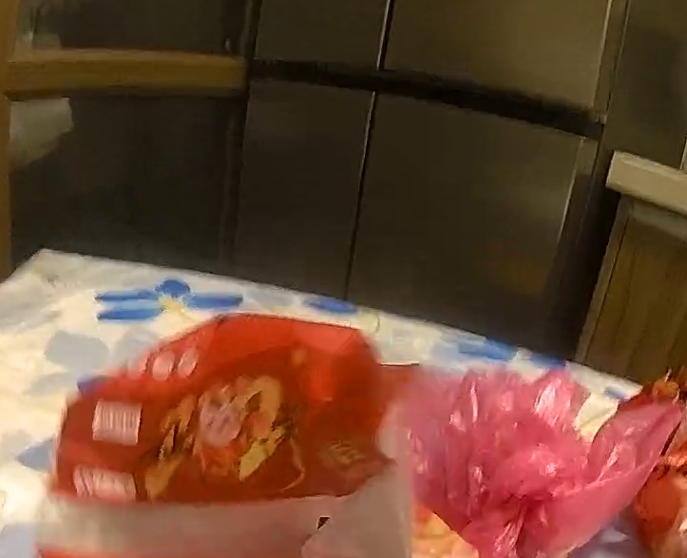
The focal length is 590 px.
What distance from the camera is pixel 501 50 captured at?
30.36 inches

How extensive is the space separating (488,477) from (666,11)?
97.6cm

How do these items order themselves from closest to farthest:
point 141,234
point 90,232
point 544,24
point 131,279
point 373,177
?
point 131,279, point 544,24, point 373,177, point 90,232, point 141,234

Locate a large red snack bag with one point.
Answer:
[214,429]

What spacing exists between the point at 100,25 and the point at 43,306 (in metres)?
0.836

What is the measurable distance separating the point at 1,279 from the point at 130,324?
0.752m

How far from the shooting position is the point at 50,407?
249mm

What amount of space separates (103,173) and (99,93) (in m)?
0.166

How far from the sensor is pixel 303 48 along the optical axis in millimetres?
1024

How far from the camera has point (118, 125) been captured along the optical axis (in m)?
1.073

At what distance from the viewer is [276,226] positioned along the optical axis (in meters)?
1.136

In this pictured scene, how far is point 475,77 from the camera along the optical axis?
80.7 centimetres

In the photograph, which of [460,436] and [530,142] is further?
[530,142]

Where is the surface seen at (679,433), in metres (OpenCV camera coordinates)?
(0.139, 0.058, 0.208)

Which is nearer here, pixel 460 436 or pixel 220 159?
pixel 460 436

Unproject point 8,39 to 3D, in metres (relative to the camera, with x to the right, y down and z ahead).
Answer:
(-0.547, -0.426, 0.807)

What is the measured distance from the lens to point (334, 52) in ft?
3.208

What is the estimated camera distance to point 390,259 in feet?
3.154
